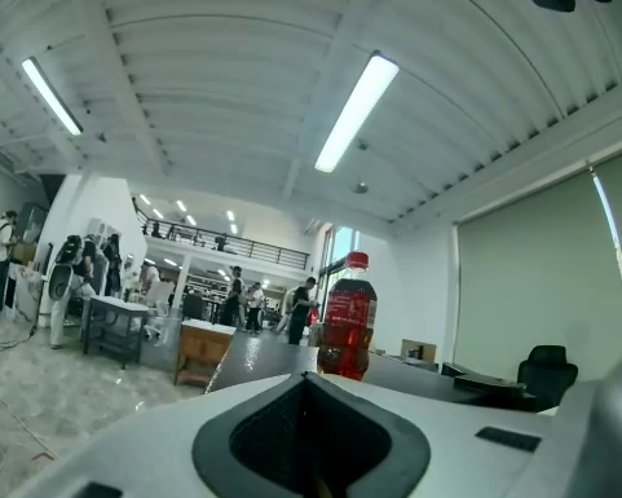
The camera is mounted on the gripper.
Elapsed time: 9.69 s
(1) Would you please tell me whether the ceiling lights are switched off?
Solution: No, they are on.
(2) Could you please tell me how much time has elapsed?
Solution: The elapsed time is 9.69 seconds.
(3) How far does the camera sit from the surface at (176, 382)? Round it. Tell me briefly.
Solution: Looks like 5ft.
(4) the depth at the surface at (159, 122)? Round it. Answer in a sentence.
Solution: The camera is 6ft from the surface at (159, 122).
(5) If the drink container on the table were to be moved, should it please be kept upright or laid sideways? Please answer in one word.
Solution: Upright
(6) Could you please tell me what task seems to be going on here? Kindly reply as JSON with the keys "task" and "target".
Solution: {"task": "approaching an item on the table, possibly to grasp it", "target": "bottle with a red cap"}
